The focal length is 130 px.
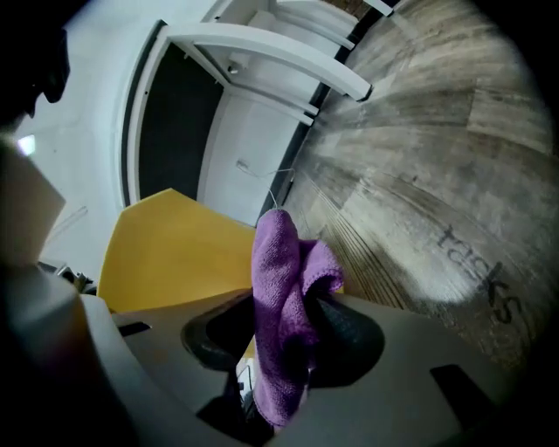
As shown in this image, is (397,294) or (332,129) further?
(332,129)

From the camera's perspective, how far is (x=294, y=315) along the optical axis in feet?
0.247

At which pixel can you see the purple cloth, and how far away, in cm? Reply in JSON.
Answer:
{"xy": [279, 253], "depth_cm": 9.5}

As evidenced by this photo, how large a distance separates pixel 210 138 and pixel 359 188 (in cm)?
115.1

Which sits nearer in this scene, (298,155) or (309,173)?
(309,173)

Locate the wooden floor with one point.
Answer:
(437, 148)

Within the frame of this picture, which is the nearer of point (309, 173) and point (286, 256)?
point (286, 256)

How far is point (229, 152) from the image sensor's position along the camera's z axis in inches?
37.85

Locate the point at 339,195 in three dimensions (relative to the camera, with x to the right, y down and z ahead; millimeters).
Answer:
(127, -69, 281)

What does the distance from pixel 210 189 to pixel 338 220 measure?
120.4 cm

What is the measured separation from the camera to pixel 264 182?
1117 millimetres

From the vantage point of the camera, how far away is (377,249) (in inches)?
5.95

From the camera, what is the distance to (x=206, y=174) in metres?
1.020

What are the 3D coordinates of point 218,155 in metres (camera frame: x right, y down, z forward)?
(-0.537, -0.583, 0.964)

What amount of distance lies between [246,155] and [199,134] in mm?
395

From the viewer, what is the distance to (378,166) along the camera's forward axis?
18.6 centimetres

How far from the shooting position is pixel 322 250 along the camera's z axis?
101 mm

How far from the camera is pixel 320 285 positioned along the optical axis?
0.291 ft

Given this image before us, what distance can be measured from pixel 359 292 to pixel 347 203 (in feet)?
0.536
